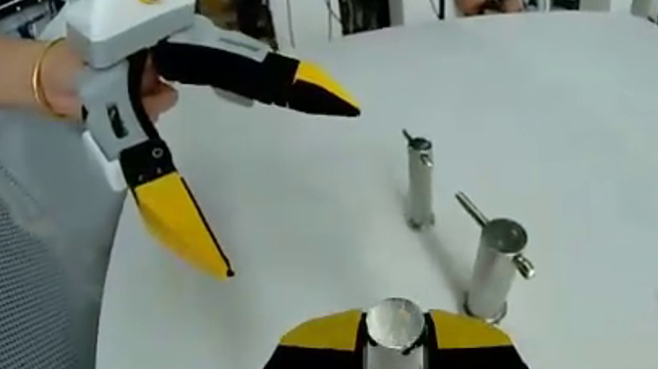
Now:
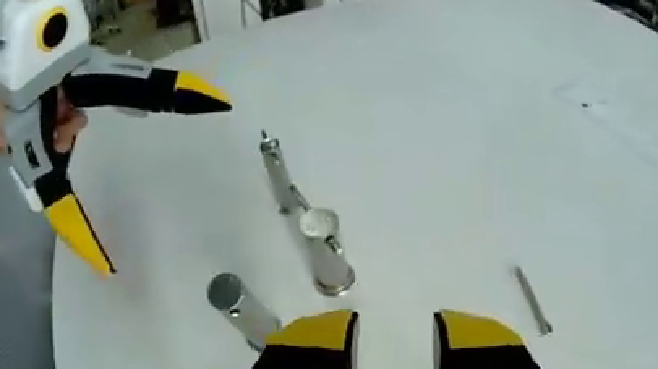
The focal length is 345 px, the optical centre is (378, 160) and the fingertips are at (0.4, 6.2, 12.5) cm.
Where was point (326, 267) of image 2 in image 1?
[482, 295]
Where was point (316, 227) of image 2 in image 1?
[499, 242]
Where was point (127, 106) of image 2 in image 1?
[231, 90]
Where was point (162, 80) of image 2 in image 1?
[279, 67]
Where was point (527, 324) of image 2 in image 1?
out of view
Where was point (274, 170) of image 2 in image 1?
[420, 175]
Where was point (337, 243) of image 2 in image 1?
[529, 263]
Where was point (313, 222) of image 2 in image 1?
[495, 236]
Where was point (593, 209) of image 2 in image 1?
out of view
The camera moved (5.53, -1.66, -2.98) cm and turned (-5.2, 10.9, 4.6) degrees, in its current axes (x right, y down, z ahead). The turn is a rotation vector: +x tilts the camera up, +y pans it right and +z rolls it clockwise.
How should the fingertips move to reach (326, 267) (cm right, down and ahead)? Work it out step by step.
In image 1: (482, 295)
Lens distortion: too large to triangulate
Depth ≈ 18.2 cm
Right of the camera ≈ -2.8 cm
Down from the camera ≈ 5.9 cm
Offset = (right, down, depth) - fingertips = (-2.8, 5.9, 18.2) - (0.4, 6.2, 12.5) = (-3.2, -0.3, 5.7) cm
Would closing now pinch that exact spot? no
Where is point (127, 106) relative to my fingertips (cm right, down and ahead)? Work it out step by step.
In image 1: (231, 90)
Lens distortion: too large to triangulate
Depth ≈ 20.4 cm
Right of the camera ≈ -18.7 cm
Down from the camera ≈ -4.0 cm
Offset = (right, down, depth) - fingertips = (-18.7, -4.0, 20.4) - (0.4, 6.2, 12.5) = (-19.1, -10.2, 7.9) cm
Would closing now pinch that exact spot? no
